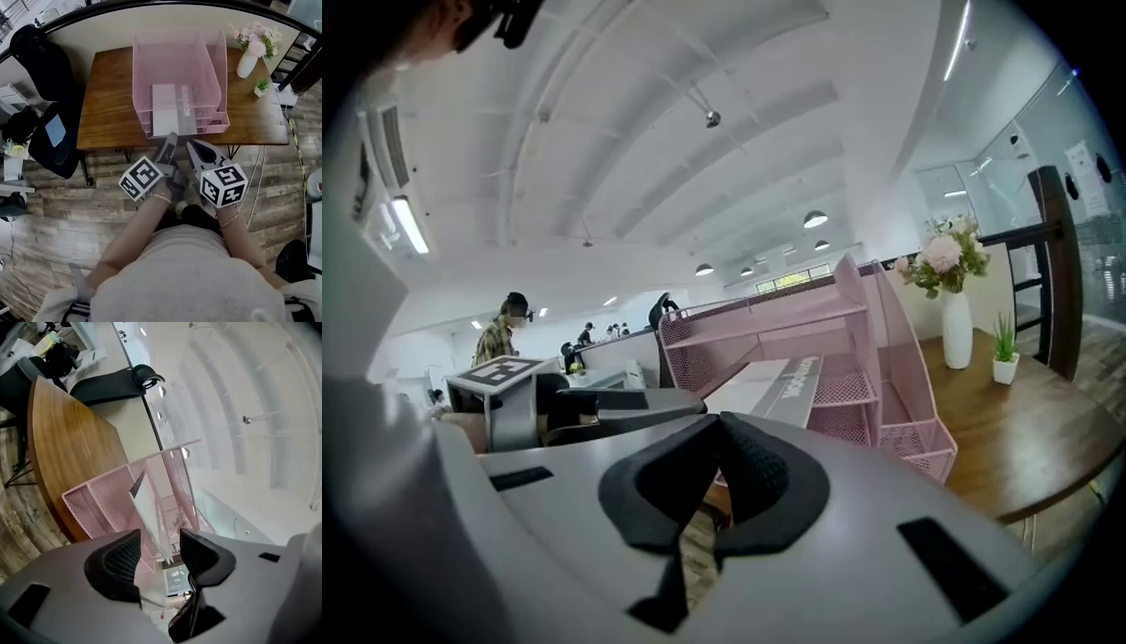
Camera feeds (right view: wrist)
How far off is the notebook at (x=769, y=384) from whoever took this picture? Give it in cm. 22.3 centimeters.
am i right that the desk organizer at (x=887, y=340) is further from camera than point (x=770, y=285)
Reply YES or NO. NO.
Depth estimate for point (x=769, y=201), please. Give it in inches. 164.4 inches.
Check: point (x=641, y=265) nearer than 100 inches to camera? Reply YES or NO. NO.
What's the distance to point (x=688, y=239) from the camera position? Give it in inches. 209.3 inches.
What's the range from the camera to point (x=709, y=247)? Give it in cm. 584.7 centimeters.
